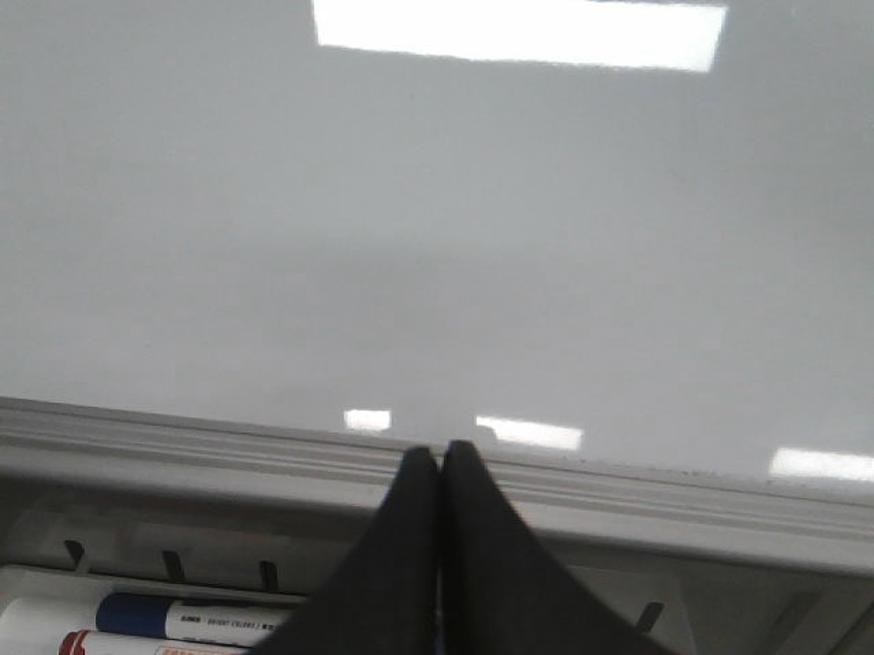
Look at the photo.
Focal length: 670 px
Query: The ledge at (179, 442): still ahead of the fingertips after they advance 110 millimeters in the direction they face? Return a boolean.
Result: False
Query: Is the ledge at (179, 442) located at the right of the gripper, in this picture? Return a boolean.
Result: False
